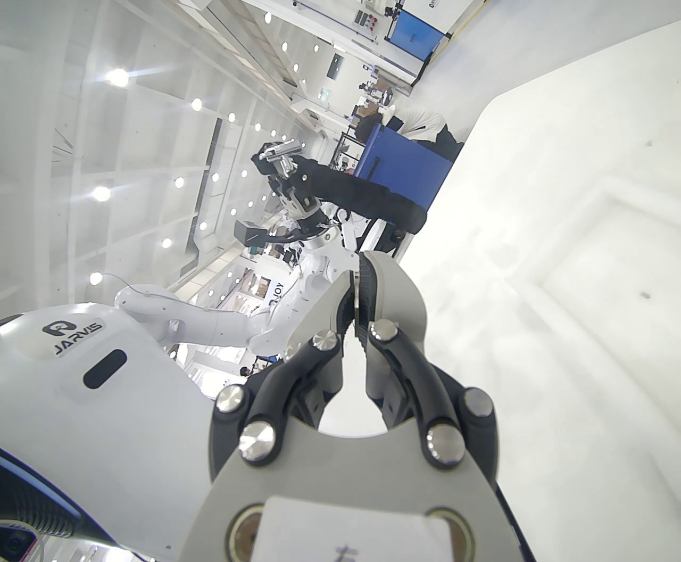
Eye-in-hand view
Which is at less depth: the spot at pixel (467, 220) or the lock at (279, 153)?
lock at (279, 153)
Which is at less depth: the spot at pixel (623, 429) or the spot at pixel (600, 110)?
spot at pixel (623, 429)
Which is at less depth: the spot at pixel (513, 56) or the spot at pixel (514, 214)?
spot at pixel (514, 214)
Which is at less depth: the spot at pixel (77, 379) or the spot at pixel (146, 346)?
spot at pixel (77, 379)
